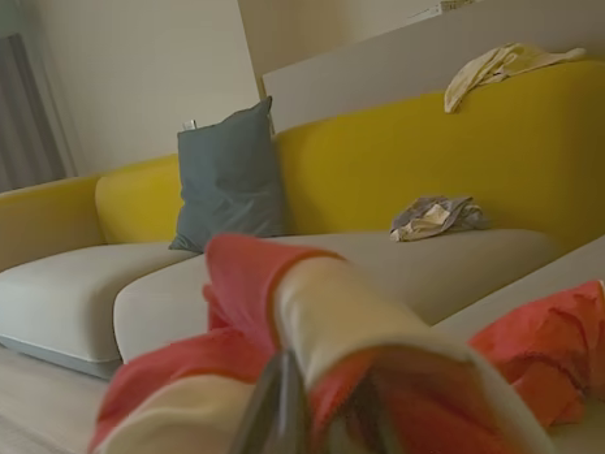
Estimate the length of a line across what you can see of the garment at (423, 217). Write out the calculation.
Physical size ~ 18.7 cm
Edges: (392, 223), (480, 209)
Size in pixels = sqrt((480 - 392)**2 + (223 - 209)**2) = 89 px
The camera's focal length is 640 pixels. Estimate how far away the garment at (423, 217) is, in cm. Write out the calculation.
Distance from the camera = focal length * physical size / size in pixels = 640 * 18.7 / 89 = 134.5 cm
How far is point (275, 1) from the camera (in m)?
2.285
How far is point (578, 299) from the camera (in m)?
0.534
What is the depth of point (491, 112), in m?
1.395
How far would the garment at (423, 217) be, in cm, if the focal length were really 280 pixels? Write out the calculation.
Distance from the camera = focal length * physical size / size in pixels = 280 * 18.7 / 89 = 58.8 cm
